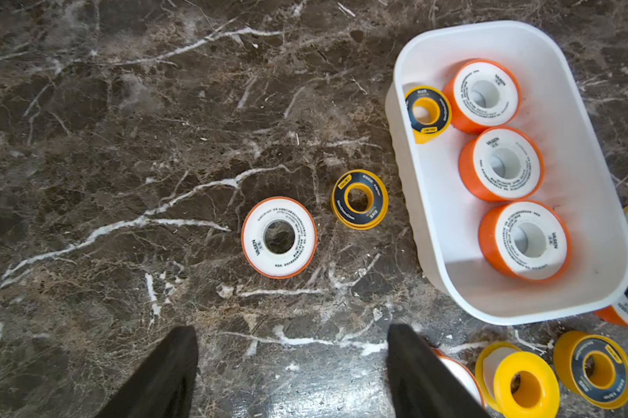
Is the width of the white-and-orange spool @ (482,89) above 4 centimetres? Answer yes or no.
yes
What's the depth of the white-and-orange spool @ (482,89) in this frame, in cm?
about 31.3 centimetres
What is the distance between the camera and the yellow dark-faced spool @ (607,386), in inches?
about 10.2 inches
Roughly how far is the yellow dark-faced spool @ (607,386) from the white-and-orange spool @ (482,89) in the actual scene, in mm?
about 278 millimetres
